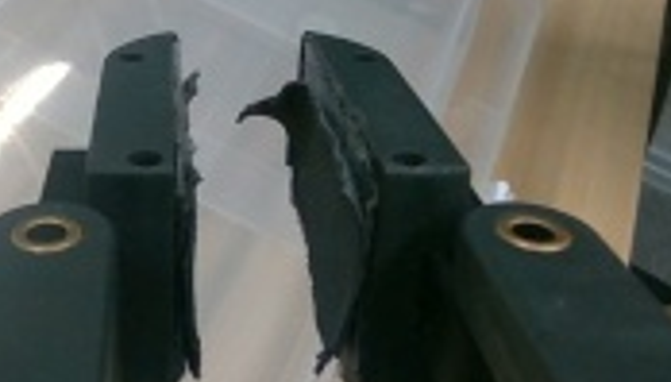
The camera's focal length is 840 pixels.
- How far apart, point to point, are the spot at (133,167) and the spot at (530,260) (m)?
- ~0.037m
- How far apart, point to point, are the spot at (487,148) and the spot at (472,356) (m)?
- ~0.235m
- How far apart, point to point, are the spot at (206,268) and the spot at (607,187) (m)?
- ~0.217m
